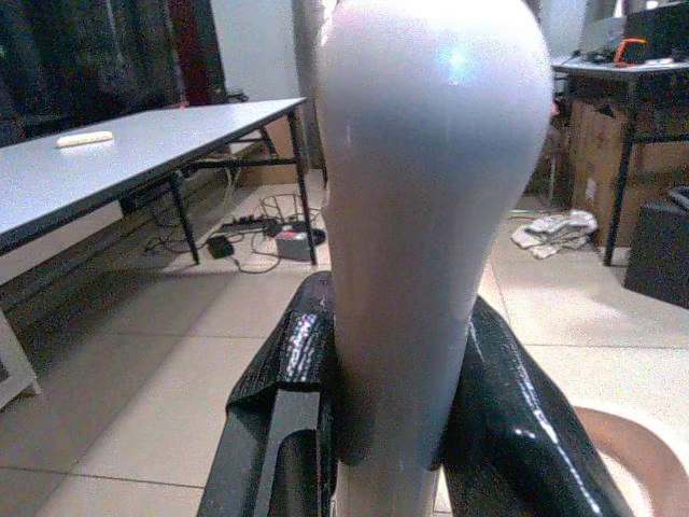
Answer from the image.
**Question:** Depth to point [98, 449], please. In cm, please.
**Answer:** Approximately 98.1 cm.

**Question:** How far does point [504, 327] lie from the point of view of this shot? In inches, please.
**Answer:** It's about 2.8 in away.

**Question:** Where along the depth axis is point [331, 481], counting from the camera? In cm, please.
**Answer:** Close to 6.3 cm.

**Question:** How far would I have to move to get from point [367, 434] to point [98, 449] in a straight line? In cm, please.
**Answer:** Roughly 114.5 cm in a straight line.

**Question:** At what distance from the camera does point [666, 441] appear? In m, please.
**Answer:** It's roughly 0.516 m from the lens.

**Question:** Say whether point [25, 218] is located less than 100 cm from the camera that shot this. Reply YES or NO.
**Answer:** YES

